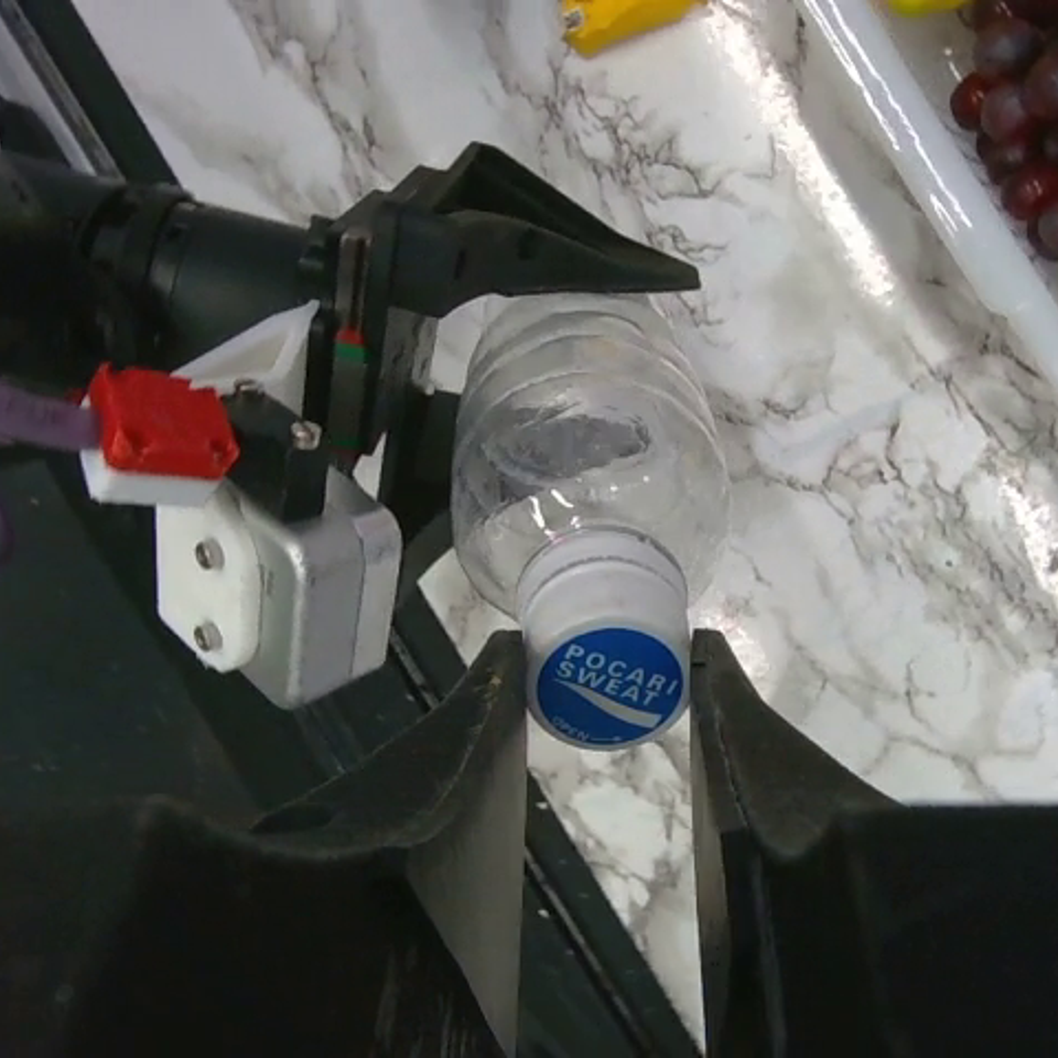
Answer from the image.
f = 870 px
- Jaw opening for the bottle? I need it in mm. Leave out the unit.
= 58
- distance camera the bottle
I need it in mm. Leave out the unit.
= 170
